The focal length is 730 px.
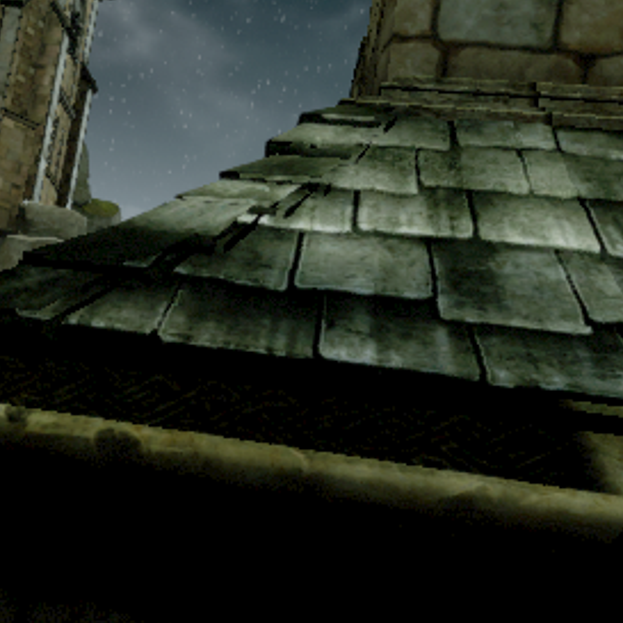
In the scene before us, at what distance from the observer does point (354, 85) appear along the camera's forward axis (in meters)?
6.58

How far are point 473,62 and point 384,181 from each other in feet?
3.95

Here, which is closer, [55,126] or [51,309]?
[51,309]

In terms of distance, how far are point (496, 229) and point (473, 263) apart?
0.84ft

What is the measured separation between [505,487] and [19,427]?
1.07 m

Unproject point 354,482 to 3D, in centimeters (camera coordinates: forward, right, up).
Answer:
(161, 8, -37)

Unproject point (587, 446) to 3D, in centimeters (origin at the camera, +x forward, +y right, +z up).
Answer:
(190, 62, -33)

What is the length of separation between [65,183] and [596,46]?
30.5 m

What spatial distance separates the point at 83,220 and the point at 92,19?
41.0 ft

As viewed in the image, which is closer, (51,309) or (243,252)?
(51,309)

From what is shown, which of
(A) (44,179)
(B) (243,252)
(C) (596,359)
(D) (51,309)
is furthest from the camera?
(A) (44,179)

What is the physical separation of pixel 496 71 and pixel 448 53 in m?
0.23

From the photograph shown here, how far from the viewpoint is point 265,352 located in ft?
6.23

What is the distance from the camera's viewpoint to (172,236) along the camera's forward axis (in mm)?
2294

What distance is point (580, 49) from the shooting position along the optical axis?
149 inches

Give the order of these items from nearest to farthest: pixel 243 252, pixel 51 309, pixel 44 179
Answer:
pixel 51 309 → pixel 243 252 → pixel 44 179

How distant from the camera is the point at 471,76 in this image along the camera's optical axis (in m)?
3.72

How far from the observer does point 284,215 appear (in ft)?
8.40

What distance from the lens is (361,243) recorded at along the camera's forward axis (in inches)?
98.7

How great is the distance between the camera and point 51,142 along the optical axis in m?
29.8

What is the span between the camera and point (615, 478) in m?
1.77

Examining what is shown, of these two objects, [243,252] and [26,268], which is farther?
[243,252]

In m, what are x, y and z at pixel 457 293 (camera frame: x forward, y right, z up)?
(2.29, 0.40, 0.04)
